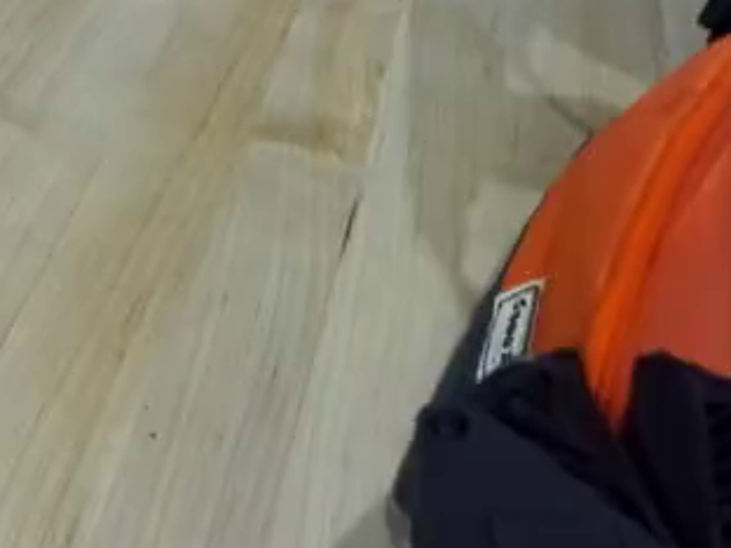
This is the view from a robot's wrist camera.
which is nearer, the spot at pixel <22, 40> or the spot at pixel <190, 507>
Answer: spot at pixel <190, 507>
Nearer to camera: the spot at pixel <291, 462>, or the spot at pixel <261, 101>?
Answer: spot at pixel <291, 462>
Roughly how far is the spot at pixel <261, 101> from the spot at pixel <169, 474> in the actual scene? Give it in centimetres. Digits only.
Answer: 16.5
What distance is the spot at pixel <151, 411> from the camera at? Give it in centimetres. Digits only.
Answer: 25.5
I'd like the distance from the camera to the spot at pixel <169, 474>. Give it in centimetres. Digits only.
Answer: 24.4
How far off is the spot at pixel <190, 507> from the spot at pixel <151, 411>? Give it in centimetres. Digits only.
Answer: 3.3
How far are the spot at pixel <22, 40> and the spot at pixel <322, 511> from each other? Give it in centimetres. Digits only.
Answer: 22.2
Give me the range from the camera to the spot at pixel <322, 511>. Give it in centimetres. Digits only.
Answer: 24.6
